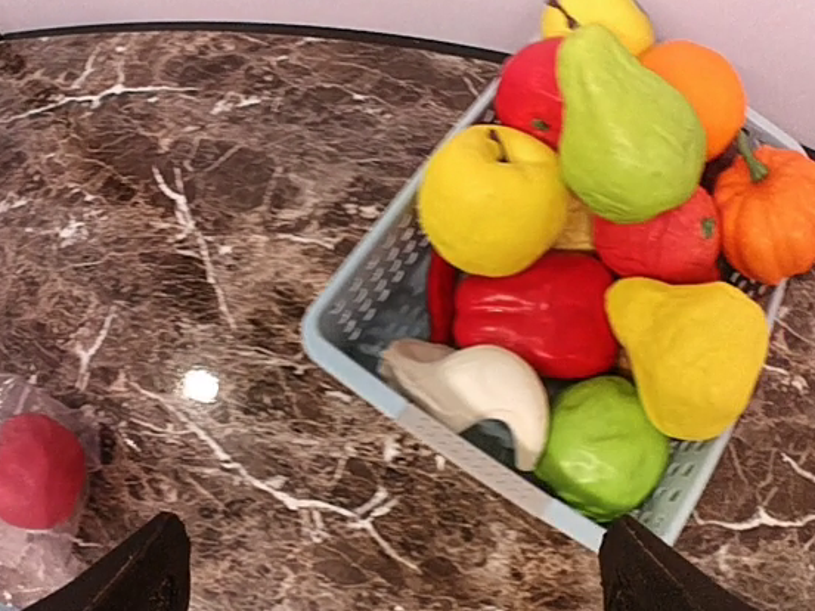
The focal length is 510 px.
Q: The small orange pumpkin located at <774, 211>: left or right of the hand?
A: Right
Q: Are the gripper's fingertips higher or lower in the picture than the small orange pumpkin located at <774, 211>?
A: Lower
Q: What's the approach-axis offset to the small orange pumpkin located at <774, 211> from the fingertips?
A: 140 mm
